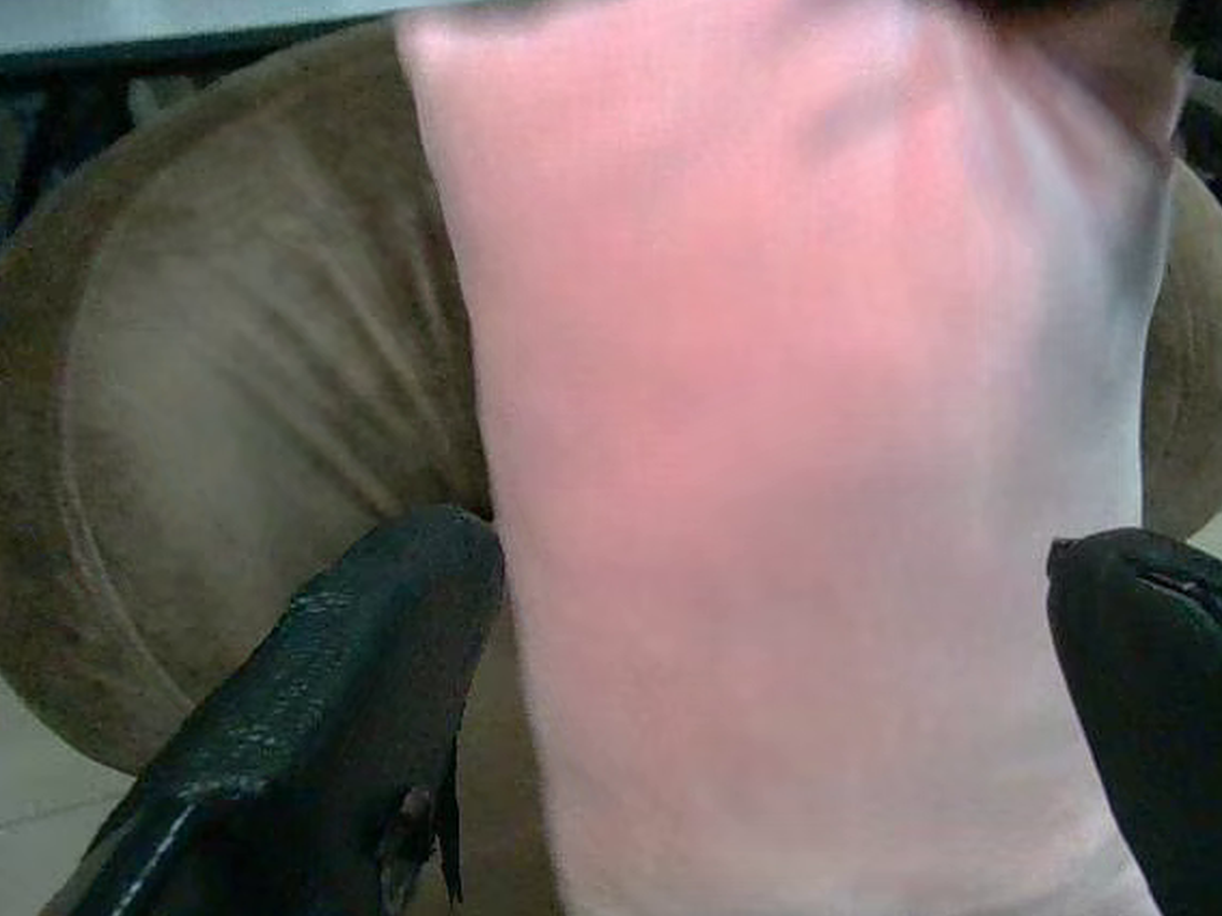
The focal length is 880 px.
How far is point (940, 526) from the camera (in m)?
0.299
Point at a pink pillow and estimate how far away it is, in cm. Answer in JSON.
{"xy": [809, 251], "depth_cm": 27.7}
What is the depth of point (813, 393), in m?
0.286
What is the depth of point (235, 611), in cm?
53.6
